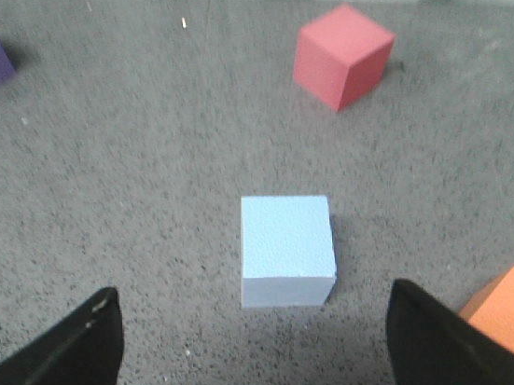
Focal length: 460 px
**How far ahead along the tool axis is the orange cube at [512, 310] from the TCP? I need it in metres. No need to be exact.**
Approximately 0.13 metres.

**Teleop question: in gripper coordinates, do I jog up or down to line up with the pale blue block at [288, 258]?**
Move the gripper down.

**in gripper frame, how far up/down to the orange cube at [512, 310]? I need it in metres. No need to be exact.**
Move the gripper 0.09 metres down.

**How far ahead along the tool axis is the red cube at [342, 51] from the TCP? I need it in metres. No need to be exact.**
Approximately 0.31 metres.

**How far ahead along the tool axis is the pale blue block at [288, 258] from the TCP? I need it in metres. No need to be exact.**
Approximately 0.16 metres.

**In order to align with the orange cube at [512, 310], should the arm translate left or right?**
The orange cube at [512, 310]? right.

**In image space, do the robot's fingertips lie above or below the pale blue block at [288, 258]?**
In the photo, the robot's fingertips are below the pale blue block at [288, 258].

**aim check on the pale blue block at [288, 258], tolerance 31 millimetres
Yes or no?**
No.

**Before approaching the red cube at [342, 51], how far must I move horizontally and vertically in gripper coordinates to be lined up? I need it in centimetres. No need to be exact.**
It's 7 centimetres right and 5 centimetres up in the gripper's frame.

